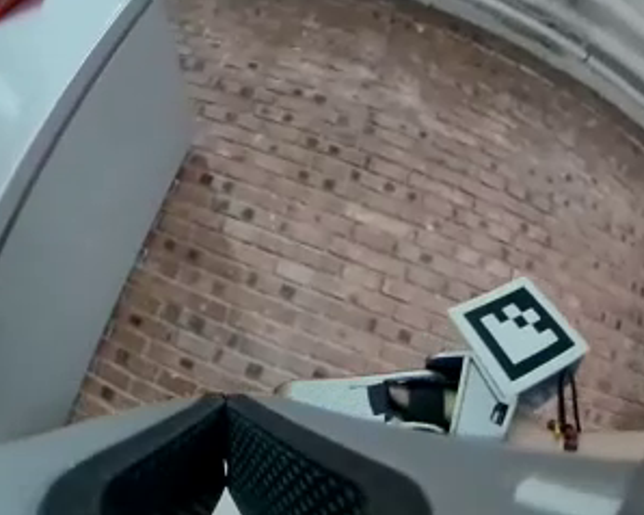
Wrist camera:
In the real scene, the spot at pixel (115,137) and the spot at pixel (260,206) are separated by 526 millimetres, point to point.
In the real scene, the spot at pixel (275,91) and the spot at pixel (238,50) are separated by 245 millimetres, point to point.
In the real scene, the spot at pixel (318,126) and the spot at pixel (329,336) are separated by 673 millimetres, point to point.
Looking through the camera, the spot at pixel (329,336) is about 947 millimetres away.
